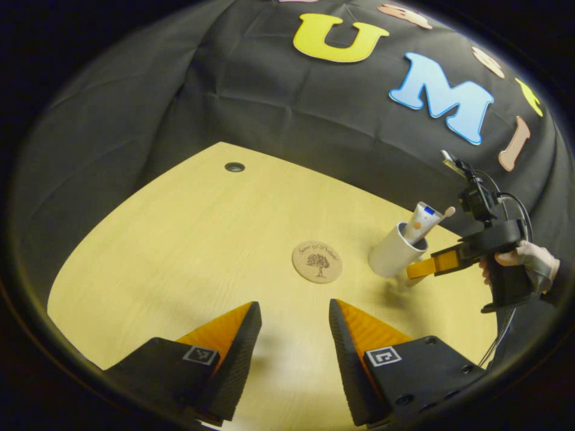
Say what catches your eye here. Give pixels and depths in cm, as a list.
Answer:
- desktop (184, 239): 27.8 cm
- coaster (317, 261): 32.2 cm

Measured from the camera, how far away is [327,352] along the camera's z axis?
0.190 metres

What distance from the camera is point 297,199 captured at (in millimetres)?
480

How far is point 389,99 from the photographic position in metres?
0.511

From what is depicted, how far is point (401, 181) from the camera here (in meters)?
0.661

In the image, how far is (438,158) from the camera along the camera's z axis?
0.547 metres

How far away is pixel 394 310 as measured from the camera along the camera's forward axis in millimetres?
269

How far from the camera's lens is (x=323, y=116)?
2.084ft

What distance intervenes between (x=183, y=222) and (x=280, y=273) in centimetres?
19.9

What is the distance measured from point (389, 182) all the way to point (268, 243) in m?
0.608

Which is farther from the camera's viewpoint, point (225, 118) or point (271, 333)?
point (225, 118)

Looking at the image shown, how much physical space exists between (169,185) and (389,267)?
51.6 centimetres

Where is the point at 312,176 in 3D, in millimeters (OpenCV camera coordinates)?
(84, -150, 631)

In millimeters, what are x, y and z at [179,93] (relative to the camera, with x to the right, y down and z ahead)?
(-589, -736, 685)

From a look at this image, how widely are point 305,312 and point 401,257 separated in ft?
0.697

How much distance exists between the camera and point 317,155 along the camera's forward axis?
0.720m

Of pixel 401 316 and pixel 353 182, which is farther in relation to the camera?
pixel 353 182

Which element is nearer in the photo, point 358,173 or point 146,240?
point 146,240
